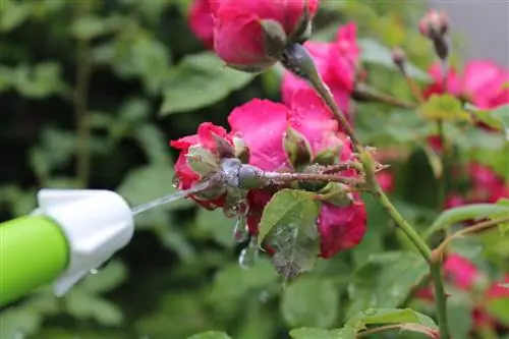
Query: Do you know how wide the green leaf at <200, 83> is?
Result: It measures about 2.3 centimetres.
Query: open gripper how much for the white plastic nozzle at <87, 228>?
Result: My estimate is 2.9 centimetres.
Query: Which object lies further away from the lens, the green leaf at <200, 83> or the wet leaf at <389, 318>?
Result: The green leaf, by depth.
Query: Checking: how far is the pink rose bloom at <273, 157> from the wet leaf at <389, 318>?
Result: Just about 6.3 centimetres.
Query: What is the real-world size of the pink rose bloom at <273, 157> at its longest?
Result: Around 5.6 centimetres long.
